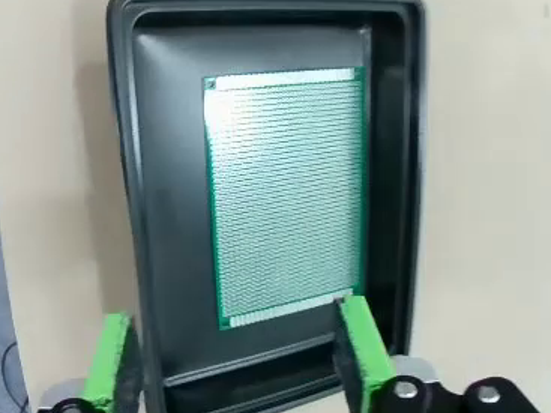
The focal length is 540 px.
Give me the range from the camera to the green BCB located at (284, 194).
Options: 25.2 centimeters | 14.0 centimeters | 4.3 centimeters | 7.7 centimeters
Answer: 25.2 centimeters
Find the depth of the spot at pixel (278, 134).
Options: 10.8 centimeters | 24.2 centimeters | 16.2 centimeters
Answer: 24.2 centimeters
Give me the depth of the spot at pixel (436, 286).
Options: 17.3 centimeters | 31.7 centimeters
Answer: 31.7 centimeters
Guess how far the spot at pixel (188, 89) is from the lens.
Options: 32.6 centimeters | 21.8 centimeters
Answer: 21.8 centimeters
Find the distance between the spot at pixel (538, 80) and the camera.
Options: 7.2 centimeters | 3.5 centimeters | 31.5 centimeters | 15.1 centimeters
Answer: 31.5 centimeters
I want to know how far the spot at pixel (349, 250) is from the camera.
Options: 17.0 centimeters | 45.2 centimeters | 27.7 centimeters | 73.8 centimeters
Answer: 27.7 centimeters
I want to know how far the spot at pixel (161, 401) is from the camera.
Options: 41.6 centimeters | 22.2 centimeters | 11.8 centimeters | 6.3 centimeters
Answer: 22.2 centimeters
